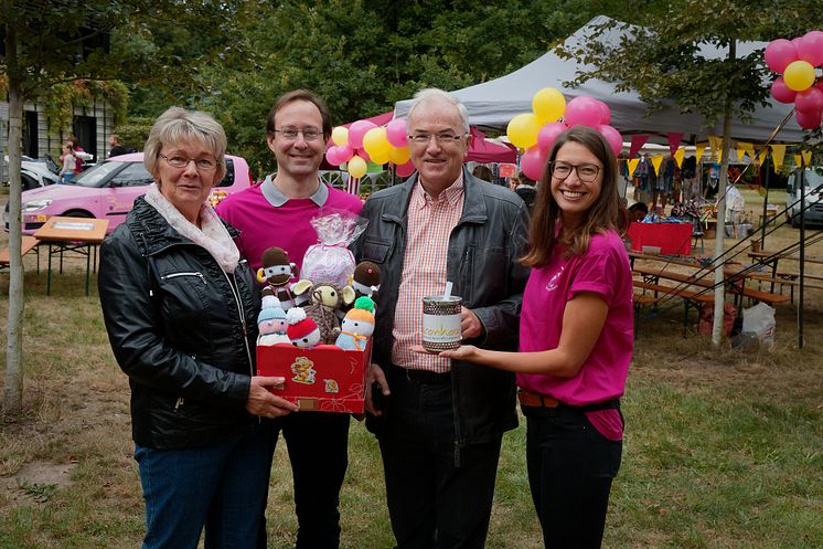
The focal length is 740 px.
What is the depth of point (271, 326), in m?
2.268
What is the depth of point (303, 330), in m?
2.258
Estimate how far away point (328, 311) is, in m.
2.428
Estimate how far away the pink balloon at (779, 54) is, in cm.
622.3
